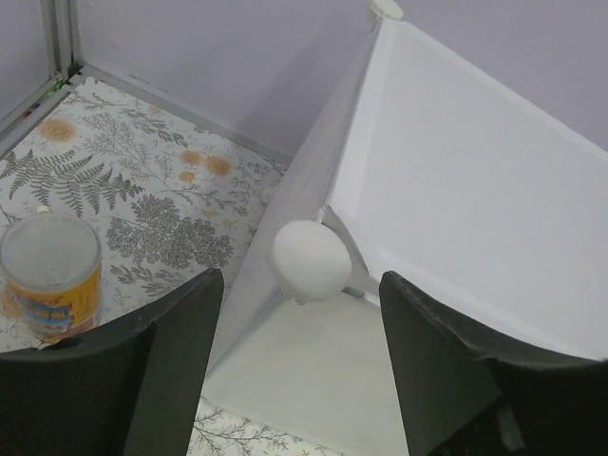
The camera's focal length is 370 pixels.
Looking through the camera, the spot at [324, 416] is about 33 cm away.
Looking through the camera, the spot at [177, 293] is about 12 cm away.
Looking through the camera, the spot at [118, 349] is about 7 cm away.
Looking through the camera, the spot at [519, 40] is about 46 cm away.
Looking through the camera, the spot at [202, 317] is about 12 cm away.
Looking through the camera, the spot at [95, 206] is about 45 cm away.
